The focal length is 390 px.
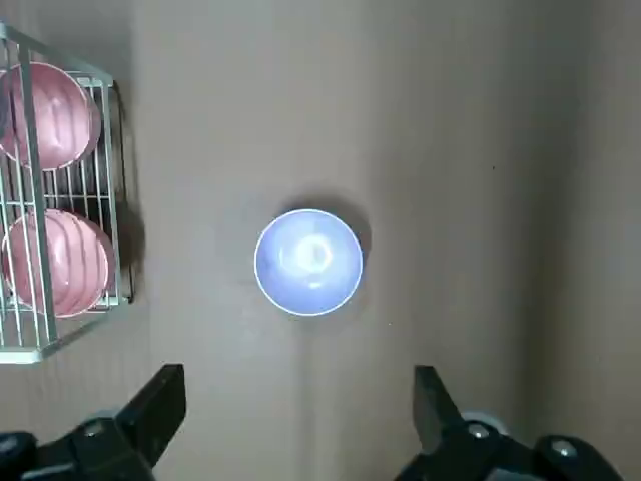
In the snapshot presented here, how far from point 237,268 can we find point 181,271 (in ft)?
0.263

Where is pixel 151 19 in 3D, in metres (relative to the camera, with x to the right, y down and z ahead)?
(-0.220, -0.292, 0.496)

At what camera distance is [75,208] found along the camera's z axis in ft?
1.740

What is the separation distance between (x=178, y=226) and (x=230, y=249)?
0.256ft

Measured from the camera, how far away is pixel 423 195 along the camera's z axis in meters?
0.522

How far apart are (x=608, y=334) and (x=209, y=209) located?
0.585 metres

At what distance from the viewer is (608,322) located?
541mm

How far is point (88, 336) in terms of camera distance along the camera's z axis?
1.863 feet

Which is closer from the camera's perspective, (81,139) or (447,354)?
(81,139)

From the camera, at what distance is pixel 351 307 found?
21.64 inches

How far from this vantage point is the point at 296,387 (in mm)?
569

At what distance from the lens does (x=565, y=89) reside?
1.625 ft

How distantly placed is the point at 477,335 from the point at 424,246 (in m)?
0.151

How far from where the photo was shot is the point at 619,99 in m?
0.495

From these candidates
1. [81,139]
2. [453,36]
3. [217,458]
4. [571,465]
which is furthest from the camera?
[217,458]

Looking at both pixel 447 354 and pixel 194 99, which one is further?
pixel 447 354

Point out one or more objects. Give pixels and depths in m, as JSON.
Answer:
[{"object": "purple bowl", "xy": [307, 263], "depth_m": 0.537}]

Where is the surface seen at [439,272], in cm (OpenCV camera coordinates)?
(16.2, 3.6, 53.8)
